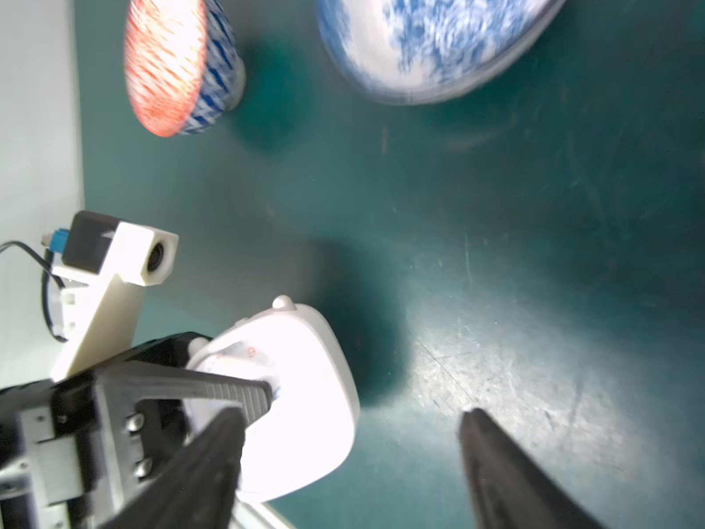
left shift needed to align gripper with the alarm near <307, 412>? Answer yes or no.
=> Yes
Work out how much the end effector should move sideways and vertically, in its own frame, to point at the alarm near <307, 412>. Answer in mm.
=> 20mm to the left, 49mm down
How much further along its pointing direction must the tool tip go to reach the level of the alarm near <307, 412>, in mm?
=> 43mm
